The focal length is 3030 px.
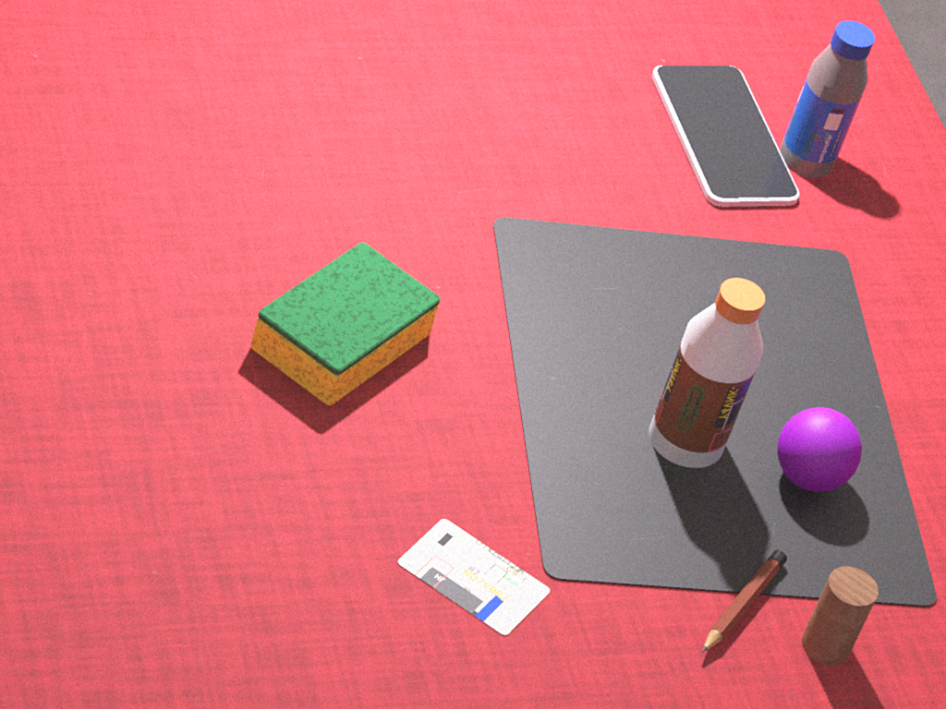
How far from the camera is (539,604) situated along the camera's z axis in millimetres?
1927

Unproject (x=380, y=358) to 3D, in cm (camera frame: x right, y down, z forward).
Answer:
(-6.2, 0.3, 203.1)

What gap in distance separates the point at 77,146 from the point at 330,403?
28.9cm

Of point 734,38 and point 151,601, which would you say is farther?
point 734,38

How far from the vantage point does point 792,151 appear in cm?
228.9

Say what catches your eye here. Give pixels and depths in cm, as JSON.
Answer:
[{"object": "sponge", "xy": [345, 323], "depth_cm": 201.9}, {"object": "cylinder", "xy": [840, 615], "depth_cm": 191.3}]

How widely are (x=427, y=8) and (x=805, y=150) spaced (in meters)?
0.313

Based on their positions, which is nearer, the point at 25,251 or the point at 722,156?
the point at 25,251

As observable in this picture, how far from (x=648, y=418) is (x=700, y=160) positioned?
28.1 centimetres

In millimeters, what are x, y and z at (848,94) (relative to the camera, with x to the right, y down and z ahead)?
(278, -192, 2240)

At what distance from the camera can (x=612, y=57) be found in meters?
2.348

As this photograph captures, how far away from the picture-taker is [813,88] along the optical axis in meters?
2.249

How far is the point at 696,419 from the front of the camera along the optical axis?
2.012 m

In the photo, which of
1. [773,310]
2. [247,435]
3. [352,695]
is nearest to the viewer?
[352,695]

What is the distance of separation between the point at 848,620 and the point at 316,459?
35.9 cm

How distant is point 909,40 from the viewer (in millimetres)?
3672

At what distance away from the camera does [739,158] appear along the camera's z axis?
2.281 m

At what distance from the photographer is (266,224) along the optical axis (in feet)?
6.970
